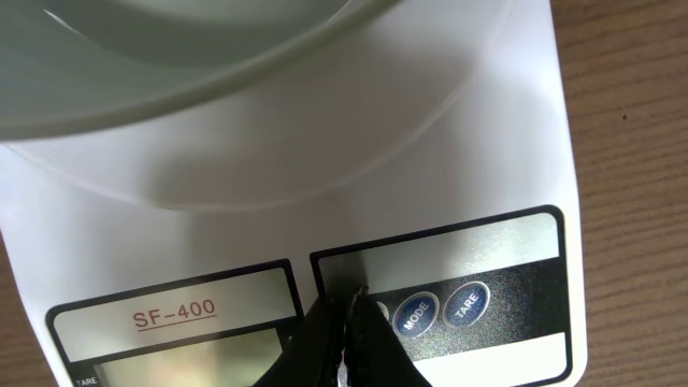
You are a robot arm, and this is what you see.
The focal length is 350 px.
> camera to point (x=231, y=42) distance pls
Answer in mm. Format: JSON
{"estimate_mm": 82}
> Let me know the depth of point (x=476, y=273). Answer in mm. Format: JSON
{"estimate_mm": 96}
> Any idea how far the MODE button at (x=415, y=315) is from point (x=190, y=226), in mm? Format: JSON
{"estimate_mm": 66}
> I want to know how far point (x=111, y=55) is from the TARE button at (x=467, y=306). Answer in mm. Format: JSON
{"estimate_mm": 110}
